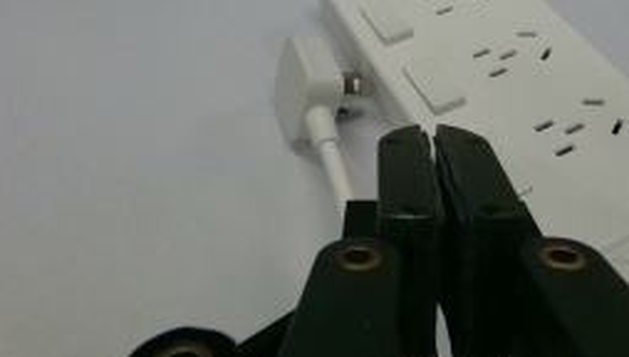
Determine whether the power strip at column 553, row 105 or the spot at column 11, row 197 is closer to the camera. The closer one is the power strip at column 553, row 105.
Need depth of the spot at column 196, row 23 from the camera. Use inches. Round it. That's 12 inches.
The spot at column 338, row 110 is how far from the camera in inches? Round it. Depth: 9 inches.
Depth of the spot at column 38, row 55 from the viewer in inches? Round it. Maybe 12 inches.
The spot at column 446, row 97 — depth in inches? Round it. Approximately 8 inches.
